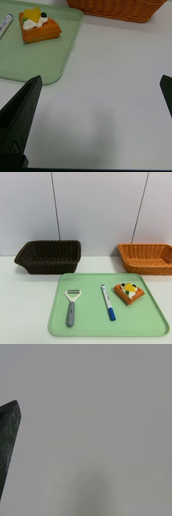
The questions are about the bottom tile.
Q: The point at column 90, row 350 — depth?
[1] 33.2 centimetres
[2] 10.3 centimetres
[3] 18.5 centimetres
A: [1]
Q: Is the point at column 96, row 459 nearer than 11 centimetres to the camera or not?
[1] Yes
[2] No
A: [2]
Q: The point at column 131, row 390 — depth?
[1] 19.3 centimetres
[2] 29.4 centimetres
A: [2]
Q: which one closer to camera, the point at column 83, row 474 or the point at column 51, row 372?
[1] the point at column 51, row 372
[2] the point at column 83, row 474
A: [2]
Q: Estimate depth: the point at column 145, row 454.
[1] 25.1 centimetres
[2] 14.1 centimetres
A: [1]
